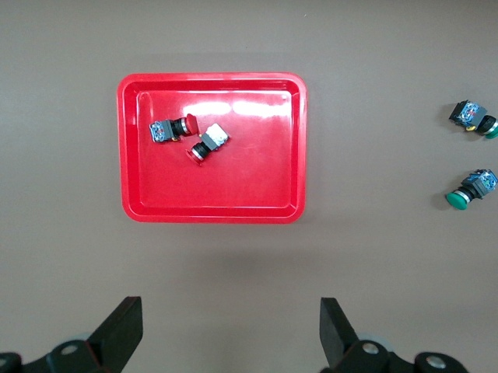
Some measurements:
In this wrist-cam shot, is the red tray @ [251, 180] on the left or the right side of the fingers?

right

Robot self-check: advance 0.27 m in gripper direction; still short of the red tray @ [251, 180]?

yes

